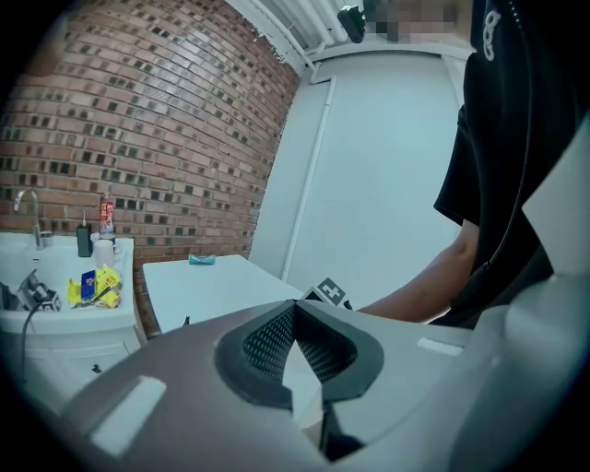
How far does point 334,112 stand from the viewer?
0.812 metres

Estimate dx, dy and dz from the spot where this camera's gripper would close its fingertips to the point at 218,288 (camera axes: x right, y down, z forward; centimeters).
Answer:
(-33.6, 17.8, 42.2)

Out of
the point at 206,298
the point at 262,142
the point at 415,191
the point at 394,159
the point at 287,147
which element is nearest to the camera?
the point at 206,298

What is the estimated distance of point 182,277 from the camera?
0.490 metres

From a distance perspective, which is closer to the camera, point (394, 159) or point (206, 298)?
point (206, 298)

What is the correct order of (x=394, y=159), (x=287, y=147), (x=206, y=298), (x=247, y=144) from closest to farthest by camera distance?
(x=206, y=298) → (x=394, y=159) → (x=247, y=144) → (x=287, y=147)

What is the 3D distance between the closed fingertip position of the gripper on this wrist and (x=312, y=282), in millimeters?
825

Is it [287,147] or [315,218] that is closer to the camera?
[315,218]

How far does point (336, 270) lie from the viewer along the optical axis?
2.669 feet

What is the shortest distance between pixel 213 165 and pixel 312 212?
68.7 cm

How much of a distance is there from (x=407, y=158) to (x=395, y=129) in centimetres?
21.1

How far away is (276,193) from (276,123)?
589mm

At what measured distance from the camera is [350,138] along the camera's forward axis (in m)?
0.765

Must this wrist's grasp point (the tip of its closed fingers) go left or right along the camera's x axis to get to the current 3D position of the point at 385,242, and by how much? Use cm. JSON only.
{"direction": "right", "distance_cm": 47.9}

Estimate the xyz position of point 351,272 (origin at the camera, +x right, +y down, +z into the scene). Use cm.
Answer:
(32.8, 22.4, 76.6)

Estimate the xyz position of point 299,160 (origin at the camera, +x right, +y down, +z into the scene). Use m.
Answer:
(0.026, -0.544, 0.961)

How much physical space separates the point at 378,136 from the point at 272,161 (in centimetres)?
80.4

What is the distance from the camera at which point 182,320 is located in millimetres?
310

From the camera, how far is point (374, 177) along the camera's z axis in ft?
2.311

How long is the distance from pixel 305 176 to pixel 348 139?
379 millimetres

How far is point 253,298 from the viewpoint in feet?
1.794

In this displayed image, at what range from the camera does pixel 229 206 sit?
2.948ft

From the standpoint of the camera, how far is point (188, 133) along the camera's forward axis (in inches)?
20.83

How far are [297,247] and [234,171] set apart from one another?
0.672 m

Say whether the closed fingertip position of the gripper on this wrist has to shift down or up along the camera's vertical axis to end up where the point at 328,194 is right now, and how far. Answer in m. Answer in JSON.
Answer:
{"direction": "up", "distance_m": 0.306}

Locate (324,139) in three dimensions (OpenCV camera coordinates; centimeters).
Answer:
(20.4, -66.0, 85.1)

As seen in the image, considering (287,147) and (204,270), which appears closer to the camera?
(204,270)
